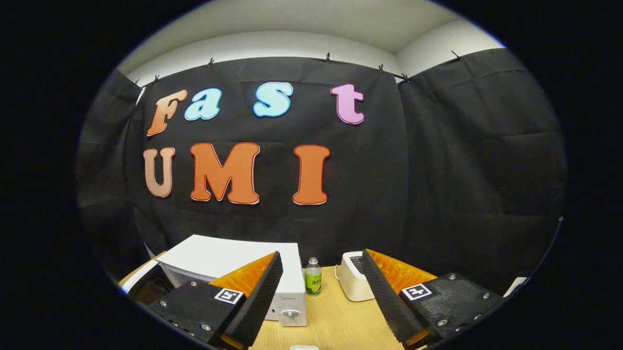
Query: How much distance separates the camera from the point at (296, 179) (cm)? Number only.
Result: 75
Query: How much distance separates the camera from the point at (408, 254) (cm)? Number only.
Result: 77
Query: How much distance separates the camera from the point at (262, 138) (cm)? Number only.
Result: 71
